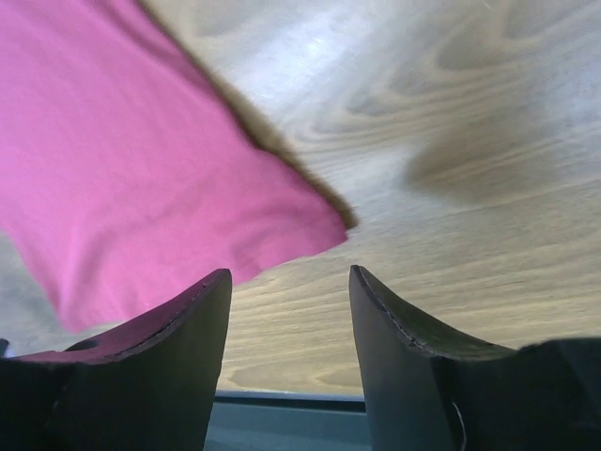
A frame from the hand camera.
Is the surface at <210, 108> less than 96 millimetres out from the lens? Write 1 for yes and 0 for no.
Answer: 0
Which object, the surface at <393, 165> or the surface at <284, 190>, has more distance to the camera?
Answer: the surface at <284, 190>
Taking 500 millimetres as the threshold, is the surface at <161, 156> beyond it from the camera? Write 1 for yes and 0 for no.
Answer: 0
How much larger is the depth of the surface at <254, 20> than that of the surface at <507, 124> (mm)?
Answer: about 22 millimetres
I'd like the distance from the camera to the surface at <103, 272>. Report lengths in mm.
Answer: about 364 millimetres
What is the true 3D distance from the surface at <284, 190> to the surface at <507, 124> (mm)?
Answer: about 111 millimetres
The surface at <254, 20> to the surface at <210, 108>, how far (mm)?
Answer: about 53 millimetres
